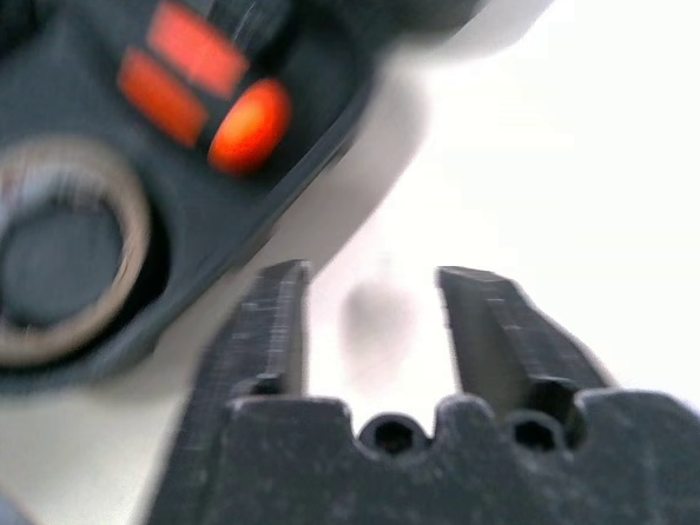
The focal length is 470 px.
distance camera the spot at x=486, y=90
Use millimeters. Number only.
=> 150
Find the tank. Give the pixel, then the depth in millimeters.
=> not in frame
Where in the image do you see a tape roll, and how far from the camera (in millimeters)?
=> x=52, y=266, 120 millimetres
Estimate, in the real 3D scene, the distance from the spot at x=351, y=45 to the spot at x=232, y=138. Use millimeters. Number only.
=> 45
